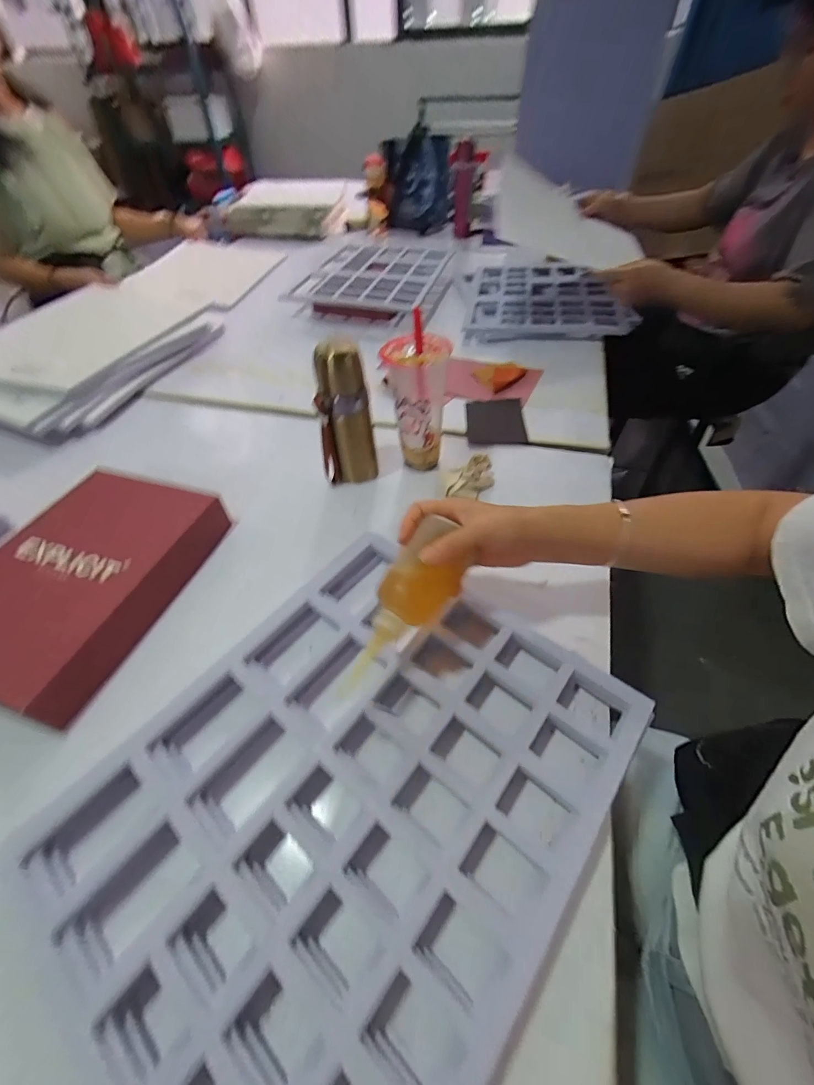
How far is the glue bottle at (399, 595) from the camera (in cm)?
37.3
